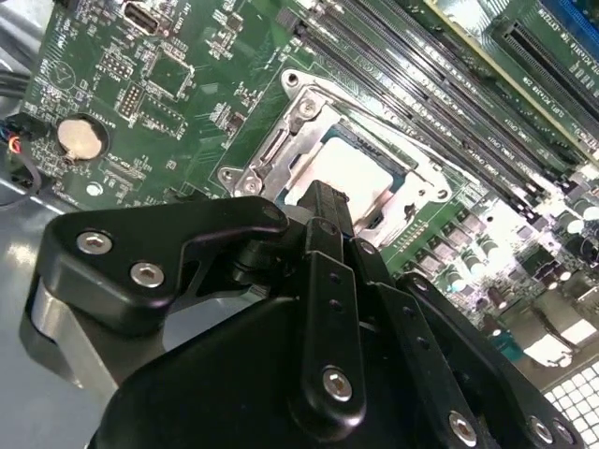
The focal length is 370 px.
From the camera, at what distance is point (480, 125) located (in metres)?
0.174

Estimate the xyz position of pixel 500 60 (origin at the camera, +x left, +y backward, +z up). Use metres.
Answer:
(-0.088, -0.159, 0.071)

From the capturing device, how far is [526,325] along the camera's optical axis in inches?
8.39

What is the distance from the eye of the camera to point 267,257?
0.358 feet

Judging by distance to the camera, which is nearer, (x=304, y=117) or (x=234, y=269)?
(x=234, y=269)

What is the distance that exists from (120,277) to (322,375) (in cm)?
4.0

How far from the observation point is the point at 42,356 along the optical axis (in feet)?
0.254

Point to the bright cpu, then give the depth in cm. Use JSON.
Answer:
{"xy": [355, 166], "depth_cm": 17.6}

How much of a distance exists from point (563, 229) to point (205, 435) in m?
0.220

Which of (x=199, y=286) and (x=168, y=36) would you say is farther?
(x=168, y=36)

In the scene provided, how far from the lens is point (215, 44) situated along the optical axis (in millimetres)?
159

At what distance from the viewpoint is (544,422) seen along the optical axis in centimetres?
8.1

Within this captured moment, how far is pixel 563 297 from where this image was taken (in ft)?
0.692

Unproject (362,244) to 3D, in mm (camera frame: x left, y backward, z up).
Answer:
(-22, -128, -8)

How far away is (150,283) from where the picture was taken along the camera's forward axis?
0.225 feet

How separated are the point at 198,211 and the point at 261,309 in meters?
0.031

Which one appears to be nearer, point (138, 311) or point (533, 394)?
point (138, 311)

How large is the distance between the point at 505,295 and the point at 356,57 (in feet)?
0.539
